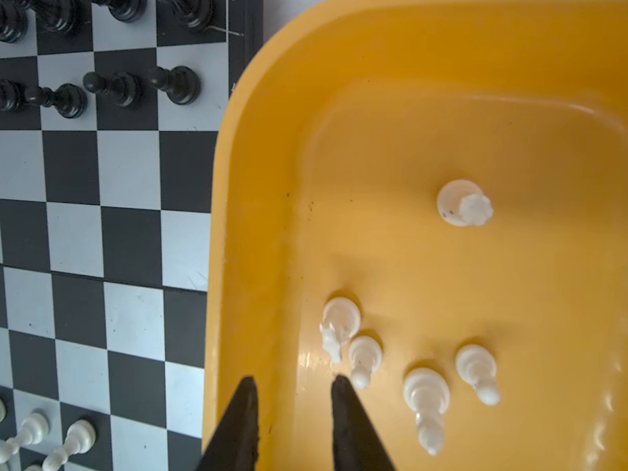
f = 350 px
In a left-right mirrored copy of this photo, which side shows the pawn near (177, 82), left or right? right
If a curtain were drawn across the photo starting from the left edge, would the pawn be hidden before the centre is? yes
